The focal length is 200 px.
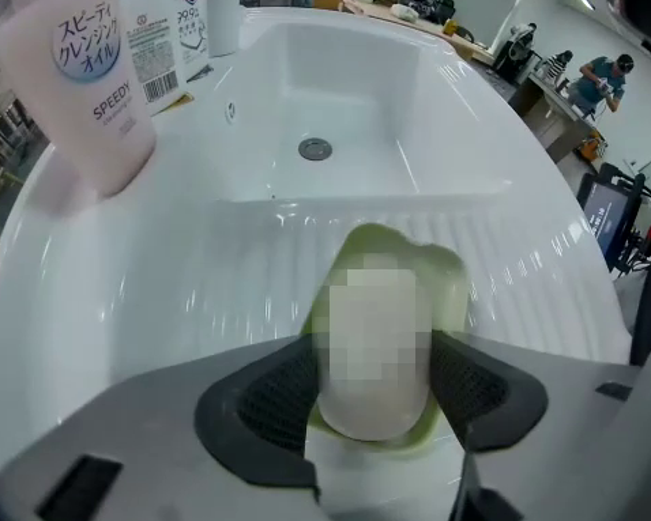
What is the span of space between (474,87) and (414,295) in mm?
330

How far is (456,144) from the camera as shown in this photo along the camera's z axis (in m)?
0.205

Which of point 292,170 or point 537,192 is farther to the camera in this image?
point 292,170

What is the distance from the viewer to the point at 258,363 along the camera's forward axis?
72mm

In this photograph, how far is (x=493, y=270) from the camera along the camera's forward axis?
12.2 centimetres

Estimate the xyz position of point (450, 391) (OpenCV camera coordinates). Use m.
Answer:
(0.048, 0.056, 0.069)

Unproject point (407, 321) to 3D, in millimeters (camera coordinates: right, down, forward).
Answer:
(36, 29, 88)

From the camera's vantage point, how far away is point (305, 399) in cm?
8.4

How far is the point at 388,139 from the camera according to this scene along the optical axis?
1.078ft

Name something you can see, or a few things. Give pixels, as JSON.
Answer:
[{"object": "ribbed drainboard", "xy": [245, 260]}]

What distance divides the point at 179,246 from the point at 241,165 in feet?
0.451

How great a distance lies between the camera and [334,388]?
89 millimetres

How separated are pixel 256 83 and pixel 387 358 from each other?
1.133 ft

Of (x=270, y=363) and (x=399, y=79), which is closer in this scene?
(x=270, y=363)

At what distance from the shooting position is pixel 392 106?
329 millimetres

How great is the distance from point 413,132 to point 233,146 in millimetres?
280

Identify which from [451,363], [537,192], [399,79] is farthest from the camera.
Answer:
[399,79]

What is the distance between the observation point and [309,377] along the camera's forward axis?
0.289 ft
